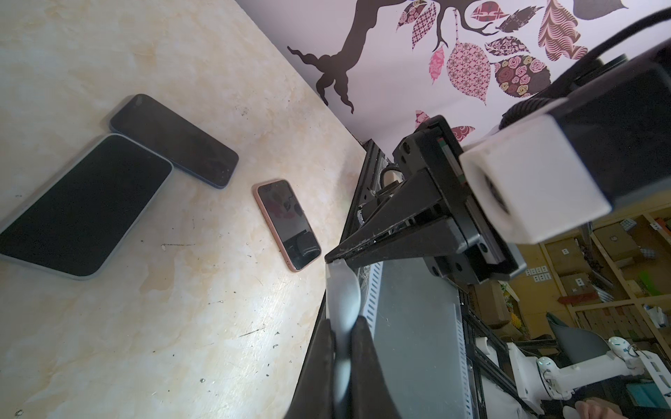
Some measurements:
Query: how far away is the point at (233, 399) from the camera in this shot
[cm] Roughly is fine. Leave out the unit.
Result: 26
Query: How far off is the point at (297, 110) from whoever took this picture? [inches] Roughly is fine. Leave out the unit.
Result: 23
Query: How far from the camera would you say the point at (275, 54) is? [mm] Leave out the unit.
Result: 607
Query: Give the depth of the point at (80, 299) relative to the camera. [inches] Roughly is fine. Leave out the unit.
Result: 9
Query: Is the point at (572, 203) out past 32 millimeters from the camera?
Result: yep
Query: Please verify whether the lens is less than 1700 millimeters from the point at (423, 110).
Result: yep
